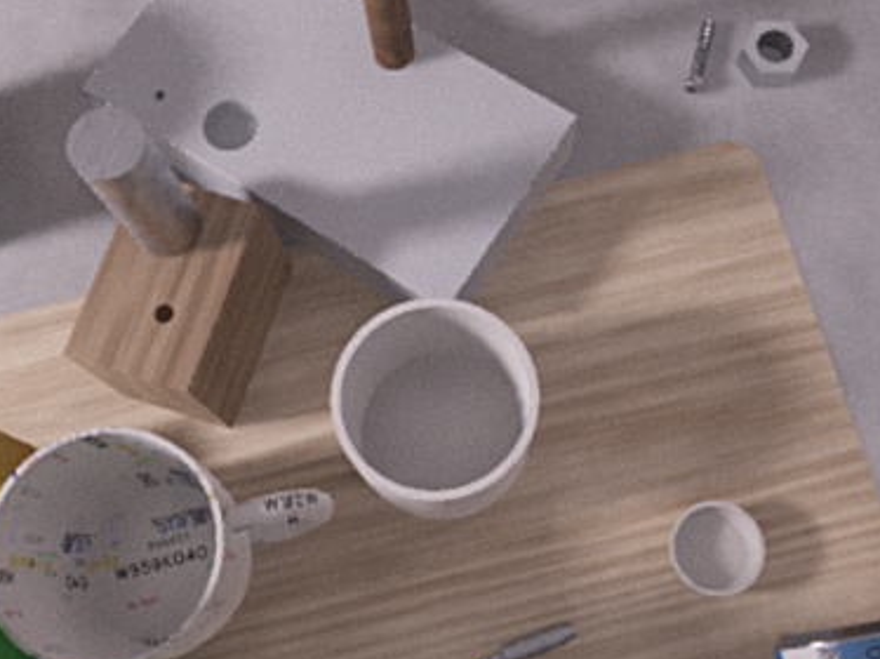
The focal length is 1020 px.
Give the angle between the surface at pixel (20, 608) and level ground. About 89°
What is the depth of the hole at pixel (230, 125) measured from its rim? About 0.012 m
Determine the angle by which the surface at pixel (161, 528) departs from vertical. About 90°
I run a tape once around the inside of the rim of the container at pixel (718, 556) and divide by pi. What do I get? About 0.034 m
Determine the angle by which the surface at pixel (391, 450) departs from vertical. About 90°
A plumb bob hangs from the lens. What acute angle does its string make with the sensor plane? About 72°
